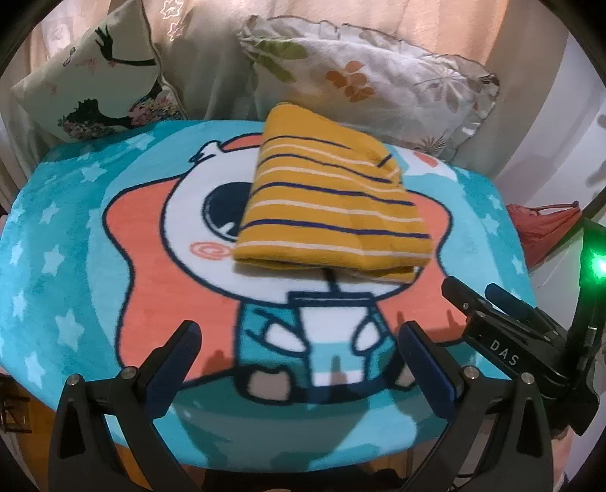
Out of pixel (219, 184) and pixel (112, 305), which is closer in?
Pixel (112, 305).
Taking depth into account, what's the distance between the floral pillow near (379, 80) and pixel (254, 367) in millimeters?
426 mm.
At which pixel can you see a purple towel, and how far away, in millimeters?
Not visible.
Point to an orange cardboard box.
No orange cardboard box visible.
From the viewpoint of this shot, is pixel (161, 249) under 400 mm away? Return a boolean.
True
